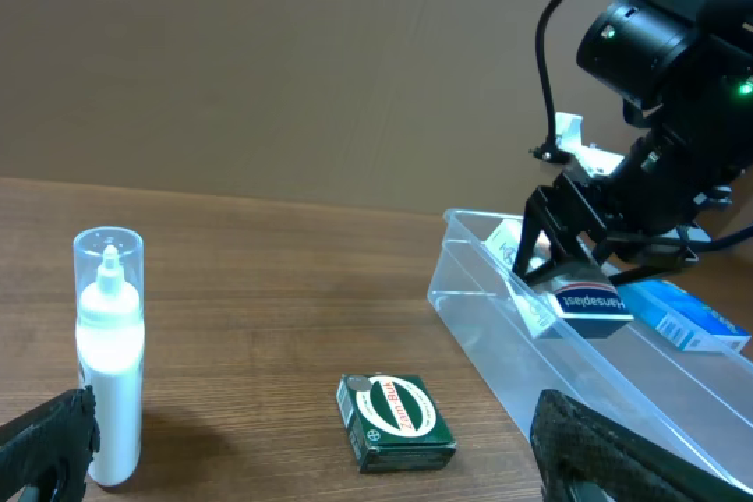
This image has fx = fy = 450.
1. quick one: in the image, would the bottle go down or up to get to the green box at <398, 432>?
down
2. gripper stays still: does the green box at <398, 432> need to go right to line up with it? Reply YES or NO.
NO
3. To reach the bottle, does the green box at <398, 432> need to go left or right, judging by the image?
left
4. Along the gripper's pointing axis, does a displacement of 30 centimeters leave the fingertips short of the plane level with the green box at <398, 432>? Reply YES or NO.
NO
